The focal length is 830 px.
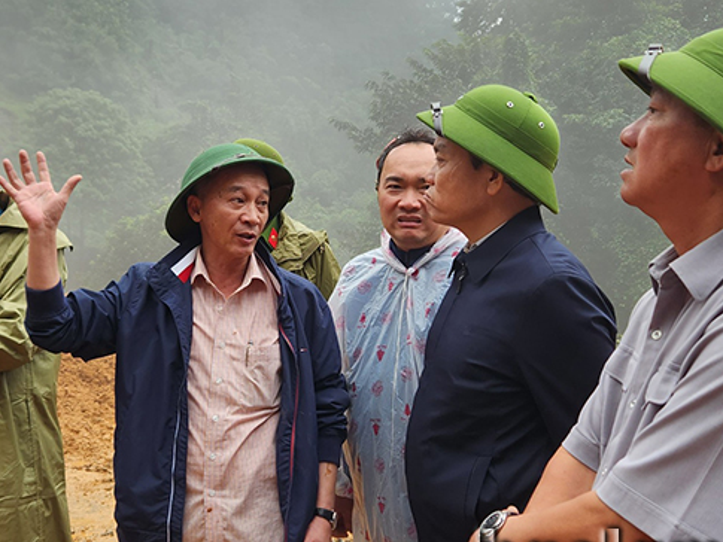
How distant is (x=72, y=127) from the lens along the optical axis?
2689 centimetres

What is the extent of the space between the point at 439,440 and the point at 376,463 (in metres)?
0.56

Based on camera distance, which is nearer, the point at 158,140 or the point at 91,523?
the point at 91,523

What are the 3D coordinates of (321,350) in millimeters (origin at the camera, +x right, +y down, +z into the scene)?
(-124, 235, 2495)

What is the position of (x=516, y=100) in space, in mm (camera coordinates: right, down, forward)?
(425, -474, 2325)

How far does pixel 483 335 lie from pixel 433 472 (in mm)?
355

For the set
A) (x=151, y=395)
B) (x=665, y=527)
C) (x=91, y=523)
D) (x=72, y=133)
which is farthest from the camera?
(x=72, y=133)

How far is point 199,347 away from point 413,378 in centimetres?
67

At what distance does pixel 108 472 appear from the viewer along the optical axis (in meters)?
7.69

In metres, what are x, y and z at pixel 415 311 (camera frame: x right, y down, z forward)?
(0.17, 0.13, 2.70)

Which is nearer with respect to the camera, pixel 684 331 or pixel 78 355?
pixel 684 331

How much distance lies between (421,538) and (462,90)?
2285cm

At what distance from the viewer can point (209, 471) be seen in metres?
2.27

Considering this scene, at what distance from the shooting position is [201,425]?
230 centimetres

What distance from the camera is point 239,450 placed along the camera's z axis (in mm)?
2299

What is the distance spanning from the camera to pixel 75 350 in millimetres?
2257

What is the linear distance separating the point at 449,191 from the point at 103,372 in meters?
10.4

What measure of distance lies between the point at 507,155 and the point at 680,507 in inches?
47.7

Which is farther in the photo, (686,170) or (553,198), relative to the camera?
(553,198)

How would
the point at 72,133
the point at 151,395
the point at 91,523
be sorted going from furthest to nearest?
the point at 72,133
the point at 91,523
the point at 151,395

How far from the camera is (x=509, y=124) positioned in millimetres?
2280

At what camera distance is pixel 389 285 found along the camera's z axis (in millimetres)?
2883

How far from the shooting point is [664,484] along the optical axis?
1239 millimetres
